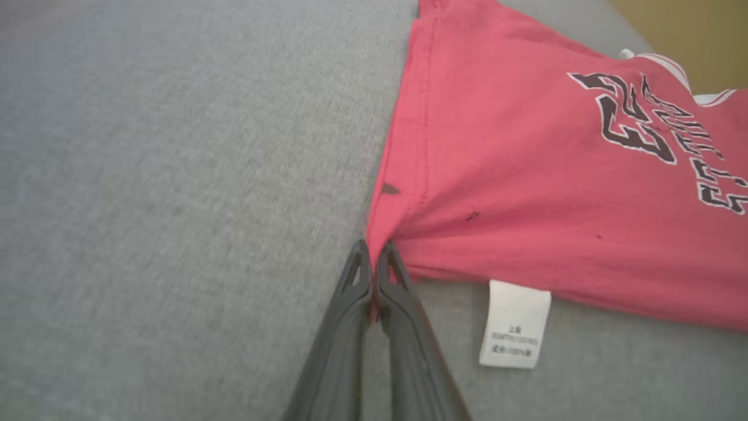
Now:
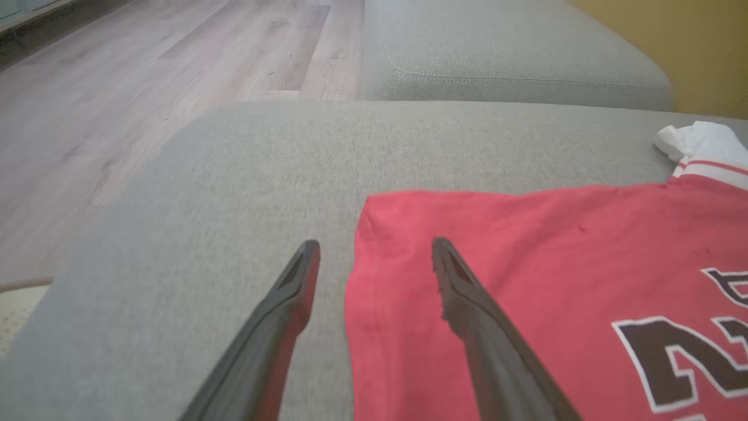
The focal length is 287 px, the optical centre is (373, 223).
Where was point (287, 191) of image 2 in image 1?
out of view
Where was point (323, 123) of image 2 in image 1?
out of view
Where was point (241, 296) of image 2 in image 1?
[305, 23]
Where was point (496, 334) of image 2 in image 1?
on the gripper
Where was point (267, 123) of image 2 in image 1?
out of view
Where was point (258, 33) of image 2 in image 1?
out of view
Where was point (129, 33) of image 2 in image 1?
out of view
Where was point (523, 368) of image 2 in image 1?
on the gripper
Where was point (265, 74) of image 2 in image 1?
out of view
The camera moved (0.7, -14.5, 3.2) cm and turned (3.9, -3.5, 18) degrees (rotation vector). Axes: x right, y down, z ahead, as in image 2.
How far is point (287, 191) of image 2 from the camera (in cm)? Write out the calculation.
In image 1: out of view, so can't triangulate
Depth ≈ 22.1 cm
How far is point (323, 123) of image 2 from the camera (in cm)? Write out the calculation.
In image 1: out of view, so can't triangulate
Depth ≈ 28.9 cm
